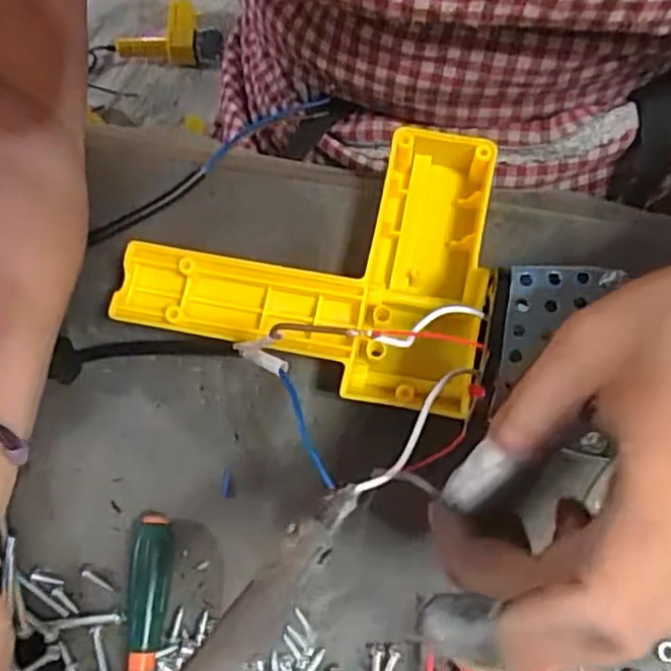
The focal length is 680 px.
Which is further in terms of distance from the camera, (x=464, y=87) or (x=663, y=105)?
(x=663, y=105)

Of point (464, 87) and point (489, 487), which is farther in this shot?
point (464, 87)

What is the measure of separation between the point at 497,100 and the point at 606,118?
2.49 inches

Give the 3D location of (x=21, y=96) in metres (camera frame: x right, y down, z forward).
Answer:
(-0.130, -0.099, 0.283)

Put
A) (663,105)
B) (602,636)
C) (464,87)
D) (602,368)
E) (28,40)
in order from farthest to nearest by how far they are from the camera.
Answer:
(663,105), (464,87), (28,40), (602,368), (602,636)

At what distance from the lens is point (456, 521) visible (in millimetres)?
181

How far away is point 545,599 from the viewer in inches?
5.30

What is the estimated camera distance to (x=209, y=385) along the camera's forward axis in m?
0.30

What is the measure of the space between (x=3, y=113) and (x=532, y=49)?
226 mm

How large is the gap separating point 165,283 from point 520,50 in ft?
0.62

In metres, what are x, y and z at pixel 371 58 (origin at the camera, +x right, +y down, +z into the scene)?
(0.017, -0.134, 0.329)

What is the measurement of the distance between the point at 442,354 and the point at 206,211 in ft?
0.44

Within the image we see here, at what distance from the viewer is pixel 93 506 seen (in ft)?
0.95

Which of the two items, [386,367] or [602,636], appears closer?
[602,636]

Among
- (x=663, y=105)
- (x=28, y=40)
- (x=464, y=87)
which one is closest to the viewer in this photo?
(x=28, y=40)

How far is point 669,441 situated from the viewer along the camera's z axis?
0.14m

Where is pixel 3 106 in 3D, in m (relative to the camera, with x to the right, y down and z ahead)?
(-0.132, -0.091, 0.271)

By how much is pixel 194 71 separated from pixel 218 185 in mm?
1329

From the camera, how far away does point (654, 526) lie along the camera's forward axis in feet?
0.44

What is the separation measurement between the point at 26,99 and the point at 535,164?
24.8cm

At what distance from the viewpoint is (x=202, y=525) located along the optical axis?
28.3cm

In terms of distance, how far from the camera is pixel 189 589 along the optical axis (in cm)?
27.7

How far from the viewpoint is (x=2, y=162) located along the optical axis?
9.98 inches
